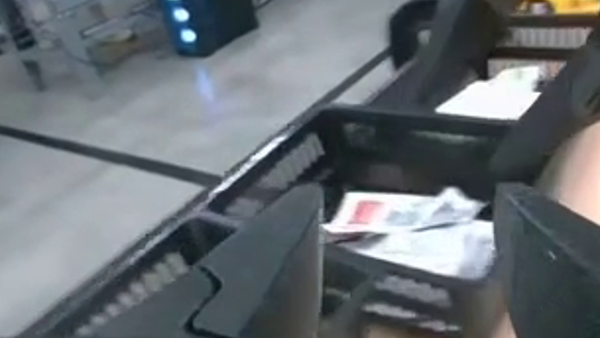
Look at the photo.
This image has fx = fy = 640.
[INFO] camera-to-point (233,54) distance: 3.29 m.
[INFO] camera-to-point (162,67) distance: 3.37 m.
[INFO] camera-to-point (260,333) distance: 0.07 m.
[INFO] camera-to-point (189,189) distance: 2.15 m.
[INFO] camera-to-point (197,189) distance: 2.14 m.
